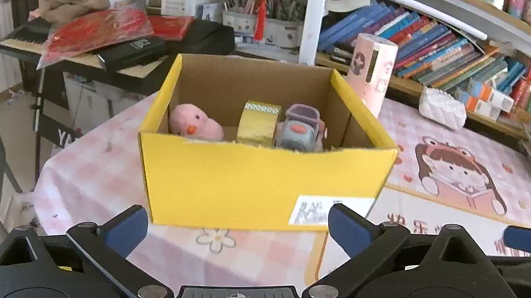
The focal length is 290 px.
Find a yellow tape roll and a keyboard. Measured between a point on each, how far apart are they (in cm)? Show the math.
Yellow tape roll: at (257, 121), depth ≈ 34.5 cm
Keyboard: at (23, 37), depth ≈ 84.5 cm
Difference across the image ≈ 92.7 cm
Depth difference = 84.5 - 34.5 = 50.0 cm
Straight-line distance = √(difference across the image² + depth difference²) = √(92.7² + 50.0²) = 105.3 cm
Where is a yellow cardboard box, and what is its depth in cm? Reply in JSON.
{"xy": [257, 183], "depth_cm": 26.3}
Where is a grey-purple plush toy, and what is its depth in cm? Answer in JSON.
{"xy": [300, 128], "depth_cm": 29.7}
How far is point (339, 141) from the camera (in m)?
0.389
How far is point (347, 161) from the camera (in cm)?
25.2
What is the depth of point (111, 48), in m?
0.630
